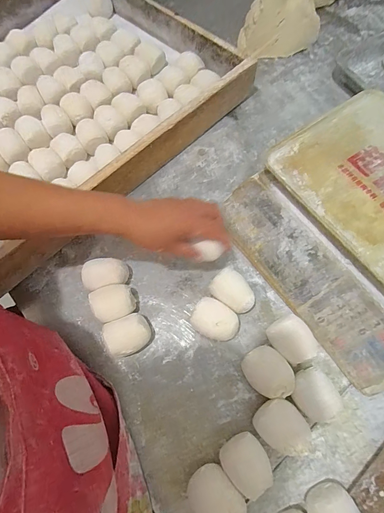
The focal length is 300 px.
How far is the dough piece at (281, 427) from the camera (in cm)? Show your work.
Opposite edges: (261, 405), (307, 451)
Real span ≈ 7.9 cm
Apparent span = √((307 - 261)² + (451 - 405)²) = 65 px
Distance = focal length × real span / apparent span = 300 × 7.9 / 65 = 36.5 cm
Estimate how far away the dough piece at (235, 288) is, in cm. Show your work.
Opposite edges: (214, 277), (254, 306)
Real span ≈ 7.2 cm
Apparent span = √((254 - 214)² + (306 - 277)²) = 49 px
Distance = focal length × real span / apparent span = 300 × 7.2 / 49 = 44.1 cm
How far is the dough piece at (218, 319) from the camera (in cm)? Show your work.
Opposite edges: (194, 308), (236, 334)
Real span ≈ 7.1 cm
Apparent span = √((236 - 194)² + (334 - 308)²) = 49 px
Distance = focal length × real span / apparent span = 300 × 7.1 / 49 = 43.5 cm
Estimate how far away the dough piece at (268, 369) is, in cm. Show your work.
Opposite edges: (248, 353), (290, 395)
Real span ≈ 7.8 cm
Apparent span = √((290 - 248)² + (395 - 353)²) = 59 px
Distance = focal length × real span / apparent span = 300 × 7.8 / 59 = 39.7 cm
